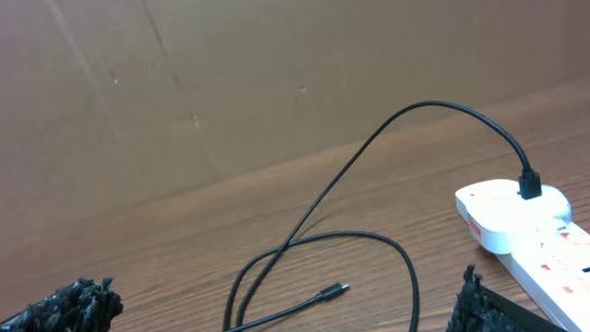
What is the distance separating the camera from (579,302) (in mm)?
239

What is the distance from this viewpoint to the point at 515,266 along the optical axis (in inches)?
11.27

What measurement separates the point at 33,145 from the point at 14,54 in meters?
0.158

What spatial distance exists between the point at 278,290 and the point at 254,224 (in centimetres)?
14.0

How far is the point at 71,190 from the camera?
66.8 cm

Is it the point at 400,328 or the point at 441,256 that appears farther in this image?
the point at 441,256

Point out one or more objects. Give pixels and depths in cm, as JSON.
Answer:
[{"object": "white socket strip", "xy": [552, 245], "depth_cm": 28.0}, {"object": "brown cardboard wall", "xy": [265, 60], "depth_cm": 58.0}]

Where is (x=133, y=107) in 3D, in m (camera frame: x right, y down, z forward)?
(-0.279, -0.100, 0.607)

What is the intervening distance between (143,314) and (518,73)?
0.660 metres

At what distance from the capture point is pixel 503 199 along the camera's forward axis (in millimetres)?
300

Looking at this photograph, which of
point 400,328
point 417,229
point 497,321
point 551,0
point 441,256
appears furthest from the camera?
point 551,0

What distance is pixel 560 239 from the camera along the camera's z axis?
282 mm

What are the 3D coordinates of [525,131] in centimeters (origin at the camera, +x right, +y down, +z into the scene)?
(31.3, -4.7, 49.4)

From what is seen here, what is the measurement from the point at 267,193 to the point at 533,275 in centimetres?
36.6

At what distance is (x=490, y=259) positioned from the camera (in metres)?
0.321

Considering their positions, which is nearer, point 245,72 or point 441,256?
point 441,256

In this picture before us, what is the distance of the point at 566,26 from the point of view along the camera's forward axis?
0.572m

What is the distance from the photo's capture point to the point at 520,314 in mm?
74
